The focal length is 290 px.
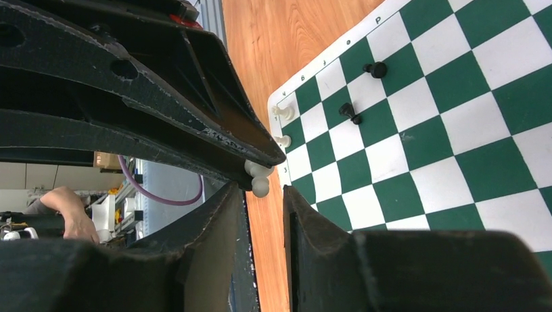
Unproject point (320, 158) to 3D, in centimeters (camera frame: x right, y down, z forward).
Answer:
(5.0, 0.3, 33.1)

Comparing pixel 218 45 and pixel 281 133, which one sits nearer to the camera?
pixel 218 45

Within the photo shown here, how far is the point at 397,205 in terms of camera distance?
257 millimetres

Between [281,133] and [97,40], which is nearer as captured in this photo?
[97,40]

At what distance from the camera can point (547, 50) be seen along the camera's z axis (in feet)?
0.619

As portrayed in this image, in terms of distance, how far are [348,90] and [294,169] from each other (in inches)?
4.53

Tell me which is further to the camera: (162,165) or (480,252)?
(162,165)

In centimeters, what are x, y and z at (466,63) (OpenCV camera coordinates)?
(14.7, -7.2, 22.4)

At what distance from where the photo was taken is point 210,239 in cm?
8.1

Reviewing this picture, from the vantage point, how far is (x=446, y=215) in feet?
0.741

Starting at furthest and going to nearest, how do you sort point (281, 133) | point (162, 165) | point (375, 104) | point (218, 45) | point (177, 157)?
point (162, 165) > point (281, 133) > point (375, 104) > point (218, 45) > point (177, 157)

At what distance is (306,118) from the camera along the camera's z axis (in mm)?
354

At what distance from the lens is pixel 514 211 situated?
0.194 meters

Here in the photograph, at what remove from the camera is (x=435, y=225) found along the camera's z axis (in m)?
0.231

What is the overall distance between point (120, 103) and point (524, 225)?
250mm

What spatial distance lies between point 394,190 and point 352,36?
169 mm

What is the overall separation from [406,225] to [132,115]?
226 mm

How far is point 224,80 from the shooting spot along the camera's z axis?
157 mm

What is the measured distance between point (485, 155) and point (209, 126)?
0.651ft

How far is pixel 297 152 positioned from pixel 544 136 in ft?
0.748

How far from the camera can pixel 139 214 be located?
0.817m

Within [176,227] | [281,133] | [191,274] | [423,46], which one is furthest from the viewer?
[281,133]

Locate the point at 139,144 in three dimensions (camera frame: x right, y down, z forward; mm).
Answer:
(-62, -5, 131)
